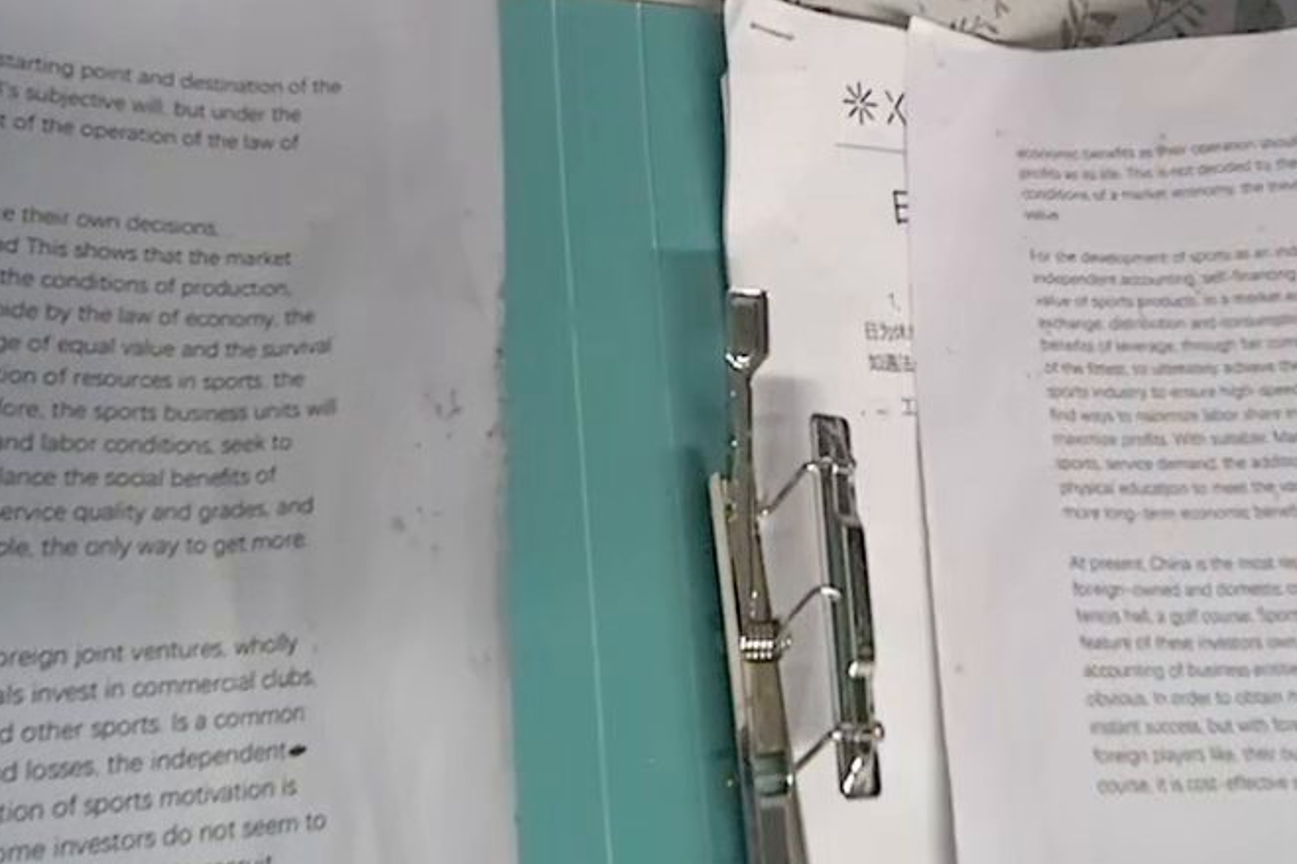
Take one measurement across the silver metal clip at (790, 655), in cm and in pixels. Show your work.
True size ≈ 3.0 cm
Edge pixels: (726, 662), (875, 648)
Apparent size = √((875 - 726)² + (662 - 648)²) = 150 px
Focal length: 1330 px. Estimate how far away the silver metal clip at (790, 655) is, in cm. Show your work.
Distance from the camera = focal length · true size / apparent size = 1330 · 3.0 / 150 = 26.6 cm
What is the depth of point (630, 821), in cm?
25.0
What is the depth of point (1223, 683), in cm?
29.0
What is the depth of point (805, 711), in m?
0.26
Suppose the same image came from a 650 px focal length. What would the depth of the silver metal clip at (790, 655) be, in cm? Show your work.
Distance from the camera = focal length · true size / apparent size = 650 · 3.0 / 150 = 13.0 cm
